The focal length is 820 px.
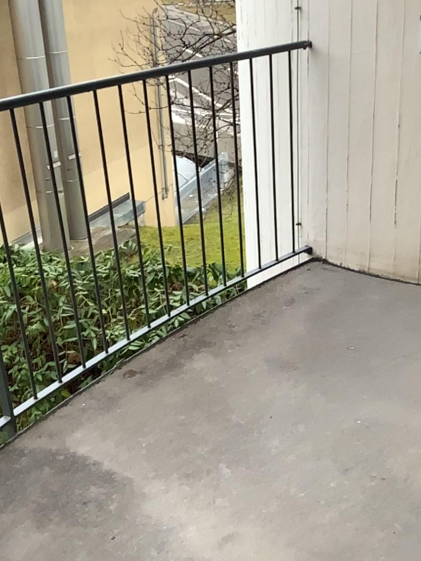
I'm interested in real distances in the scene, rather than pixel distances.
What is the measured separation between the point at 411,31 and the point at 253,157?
1.12 metres

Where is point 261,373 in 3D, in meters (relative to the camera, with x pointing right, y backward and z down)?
(0.18, -2.93, 0.33)

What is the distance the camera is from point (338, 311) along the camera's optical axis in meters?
3.42

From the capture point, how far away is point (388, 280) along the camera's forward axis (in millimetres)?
3726

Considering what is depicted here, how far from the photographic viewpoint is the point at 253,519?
84.9 inches

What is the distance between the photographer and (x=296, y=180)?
411 cm

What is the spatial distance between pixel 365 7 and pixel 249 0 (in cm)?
75

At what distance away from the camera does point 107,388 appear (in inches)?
113

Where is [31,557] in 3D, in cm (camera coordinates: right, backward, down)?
(-45, -206, 70)

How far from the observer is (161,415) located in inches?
106

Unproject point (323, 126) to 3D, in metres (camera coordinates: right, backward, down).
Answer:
(0.52, -3.76, -0.71)

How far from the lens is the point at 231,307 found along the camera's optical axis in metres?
3.53

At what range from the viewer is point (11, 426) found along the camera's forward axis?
260 cm

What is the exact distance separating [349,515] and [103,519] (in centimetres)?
66

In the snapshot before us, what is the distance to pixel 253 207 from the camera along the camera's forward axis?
4247mm
